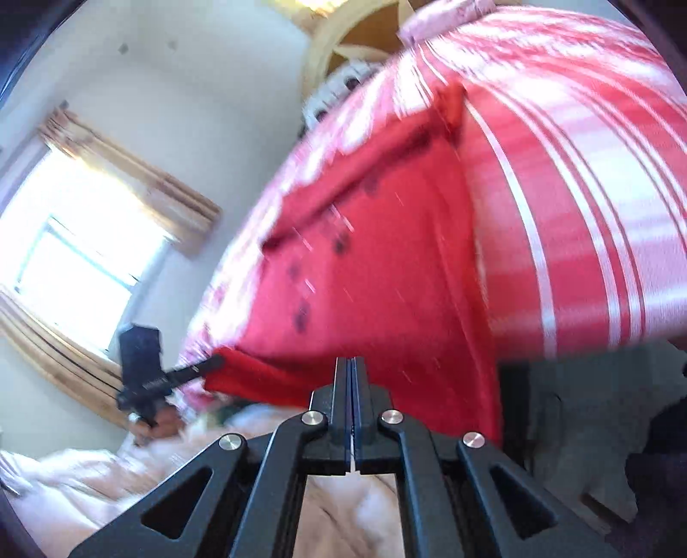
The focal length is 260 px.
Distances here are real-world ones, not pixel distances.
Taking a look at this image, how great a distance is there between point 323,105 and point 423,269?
154.5 centimetres

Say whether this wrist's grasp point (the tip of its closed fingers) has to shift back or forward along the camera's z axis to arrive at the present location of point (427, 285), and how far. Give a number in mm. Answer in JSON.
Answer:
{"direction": "forward", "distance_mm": 36}

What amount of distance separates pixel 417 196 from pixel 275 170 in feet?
7.433

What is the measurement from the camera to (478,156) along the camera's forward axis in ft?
0.571

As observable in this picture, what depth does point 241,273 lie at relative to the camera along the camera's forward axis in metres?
0.563

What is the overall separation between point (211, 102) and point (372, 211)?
257.8cm

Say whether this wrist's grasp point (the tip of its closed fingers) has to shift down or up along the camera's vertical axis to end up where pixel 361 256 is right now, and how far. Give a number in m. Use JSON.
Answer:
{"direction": "up", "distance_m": 0.071}

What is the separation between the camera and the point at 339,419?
3.06 inches

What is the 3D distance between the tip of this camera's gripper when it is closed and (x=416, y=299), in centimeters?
6.9

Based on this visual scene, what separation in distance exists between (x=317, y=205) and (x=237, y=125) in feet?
7.480

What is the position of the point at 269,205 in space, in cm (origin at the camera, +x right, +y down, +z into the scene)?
(-24.0, -28.2, 76.7)

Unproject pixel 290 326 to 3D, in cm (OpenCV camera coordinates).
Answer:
(-5.8, 3.2, 27.2)

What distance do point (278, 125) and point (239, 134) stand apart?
1.185 ft

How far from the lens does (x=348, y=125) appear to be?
2.022 ft

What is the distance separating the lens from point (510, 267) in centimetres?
13.1

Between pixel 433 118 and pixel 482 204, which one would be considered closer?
pixel 482 204

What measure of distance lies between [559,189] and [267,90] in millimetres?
2337

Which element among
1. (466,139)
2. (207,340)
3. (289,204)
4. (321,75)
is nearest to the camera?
(466,139)

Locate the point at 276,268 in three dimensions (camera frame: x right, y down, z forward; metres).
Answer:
(-0.105, -0.041, 0.387)

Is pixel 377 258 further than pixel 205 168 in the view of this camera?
No

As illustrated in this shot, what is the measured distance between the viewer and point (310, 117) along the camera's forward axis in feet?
4.309

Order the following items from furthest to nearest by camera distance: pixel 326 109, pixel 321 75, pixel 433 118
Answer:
pixel 321 75, pixel 326 109, pixel 433 118

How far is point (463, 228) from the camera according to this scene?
0.513 feet

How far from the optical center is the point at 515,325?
12.5cm

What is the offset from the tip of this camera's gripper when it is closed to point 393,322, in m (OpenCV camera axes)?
(0.031, -0.019, 0.049)

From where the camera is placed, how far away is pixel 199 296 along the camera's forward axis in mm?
1560

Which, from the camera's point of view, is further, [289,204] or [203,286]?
[203,286]
